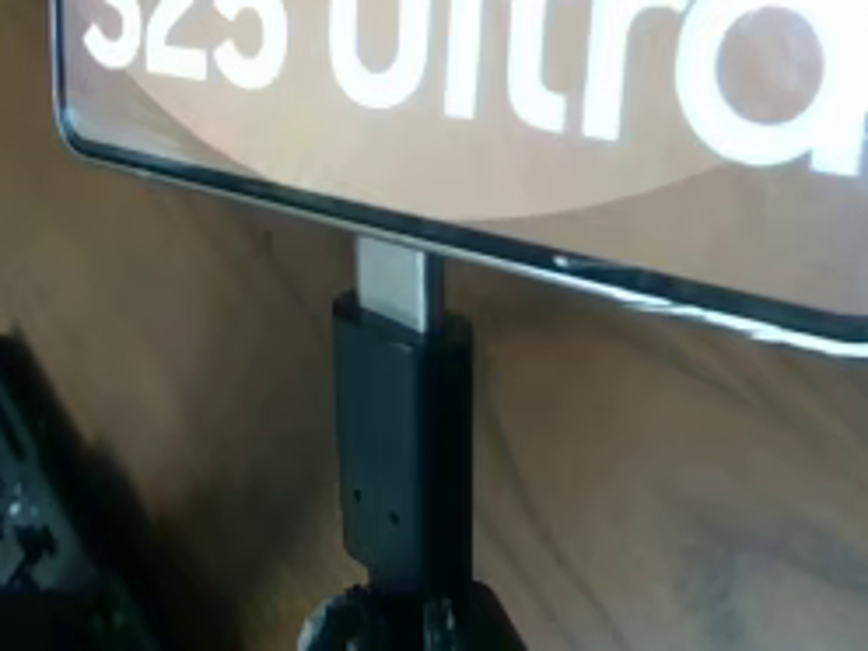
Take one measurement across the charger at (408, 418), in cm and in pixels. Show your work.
True size ~ 1.1 cm
Edges: (334, 418), (470, 418)
Size in the image = 470 - 334 = 136 px
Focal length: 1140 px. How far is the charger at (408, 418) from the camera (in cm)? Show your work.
Distance from the camera = focal length * true size / size in the image = 1140 * 1.1 / 136 = 9.2 cm
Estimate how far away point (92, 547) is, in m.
0.451
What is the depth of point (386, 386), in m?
0.091
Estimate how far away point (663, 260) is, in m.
0.070
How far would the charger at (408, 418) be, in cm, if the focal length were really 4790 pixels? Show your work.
Distance from the camera = focal length * true size / size in the image = 4790 * 1.1 / 136 = 38.7 cm
